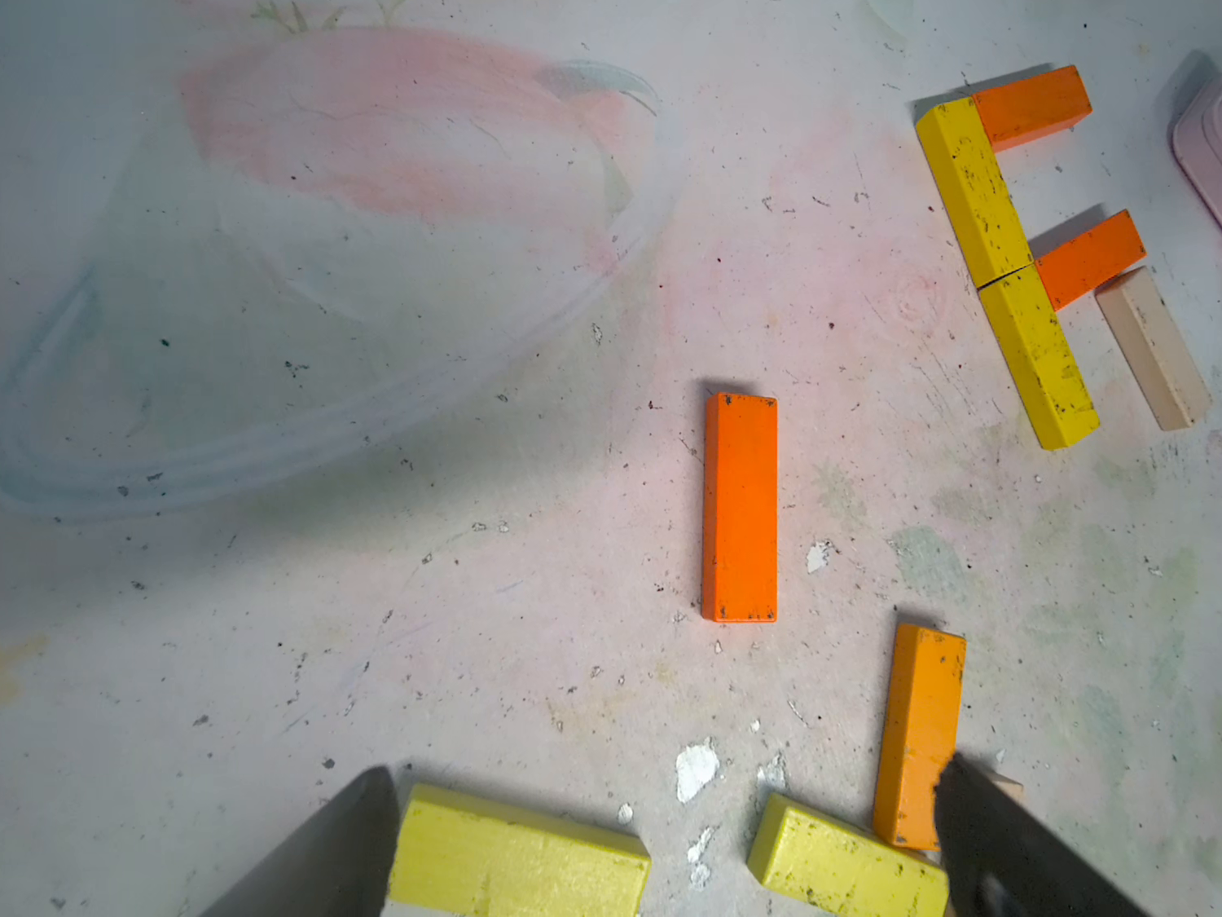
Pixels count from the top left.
Query: depth of the orange wooden plank at [1103, 253]
Options: 0.508m | 0.185m | 0.842m | 0.307m
Result: 0.307m
Query: Could you tell me whether the orange block at [740, 419] would fit into a gap 0.01m wide?
Options: No | Yes
Result: No
Query: Depth to the orange block at [740, 419], please.
Options: 0.229m | 0.322m | 0.452m | 0.163m
Result: 0.229m
